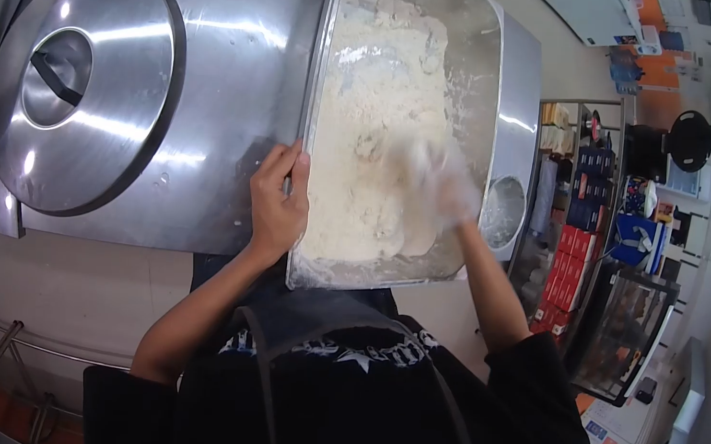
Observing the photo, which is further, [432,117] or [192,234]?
[432,117]

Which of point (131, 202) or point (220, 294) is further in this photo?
point (131, 202)

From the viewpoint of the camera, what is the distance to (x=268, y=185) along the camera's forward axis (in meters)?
0.301

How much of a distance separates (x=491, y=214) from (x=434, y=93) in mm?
344

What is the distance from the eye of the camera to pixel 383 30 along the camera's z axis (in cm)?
46.3

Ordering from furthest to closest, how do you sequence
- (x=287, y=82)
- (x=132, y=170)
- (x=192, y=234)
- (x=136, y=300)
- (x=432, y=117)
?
(x=136, y=300), (x=432, y=117), (x=287, y=82), (x=192, y=234), (x=132, y=170)

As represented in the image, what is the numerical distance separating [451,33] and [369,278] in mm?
513

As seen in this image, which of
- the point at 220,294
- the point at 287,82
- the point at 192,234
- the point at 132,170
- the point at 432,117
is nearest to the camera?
the point at 220,294

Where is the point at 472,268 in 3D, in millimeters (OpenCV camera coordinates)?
(180, 73, 427)

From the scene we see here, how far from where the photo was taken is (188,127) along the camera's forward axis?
385 mm

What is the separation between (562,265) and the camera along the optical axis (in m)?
1.617

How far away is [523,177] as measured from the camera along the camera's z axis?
2.313ft

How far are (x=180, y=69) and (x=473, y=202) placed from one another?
0.485 meters

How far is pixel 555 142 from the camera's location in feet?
5.441

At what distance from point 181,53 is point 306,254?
36.5 centimetres

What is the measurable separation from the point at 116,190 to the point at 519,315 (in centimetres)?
64.5

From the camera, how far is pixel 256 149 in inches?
17.43

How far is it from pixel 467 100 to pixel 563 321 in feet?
6.176

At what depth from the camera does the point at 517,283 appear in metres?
2.364

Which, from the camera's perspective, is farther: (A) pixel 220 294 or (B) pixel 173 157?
(B) pixel 173 157

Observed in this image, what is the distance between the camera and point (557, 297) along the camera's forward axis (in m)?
1.600

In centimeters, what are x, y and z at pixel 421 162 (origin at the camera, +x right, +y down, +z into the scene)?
(8.9, -7.9, 38.7)

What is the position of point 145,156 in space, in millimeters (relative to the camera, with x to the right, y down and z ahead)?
(-314, -95, 354)
